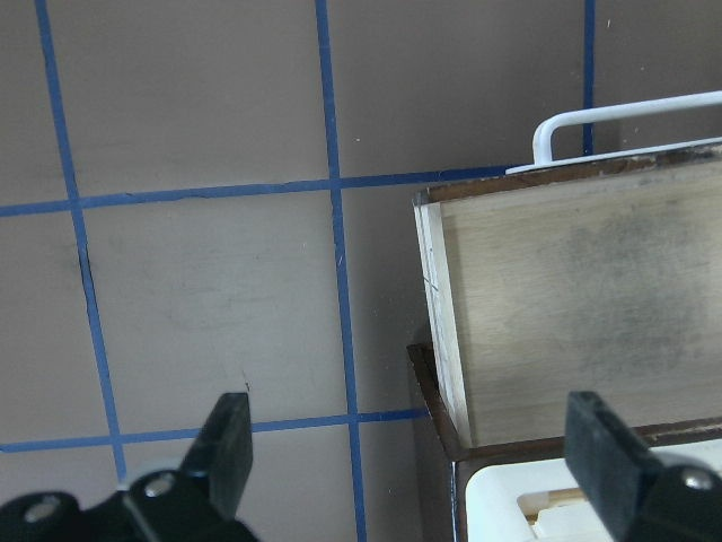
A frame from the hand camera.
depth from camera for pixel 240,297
19.9in.
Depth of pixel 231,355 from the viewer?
20.3in.
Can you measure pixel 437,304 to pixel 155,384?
12.1in.
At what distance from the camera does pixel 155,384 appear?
20.4in.
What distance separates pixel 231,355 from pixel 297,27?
12.2in.
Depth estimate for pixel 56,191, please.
18.8in.
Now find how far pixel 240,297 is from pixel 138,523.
16.8in.
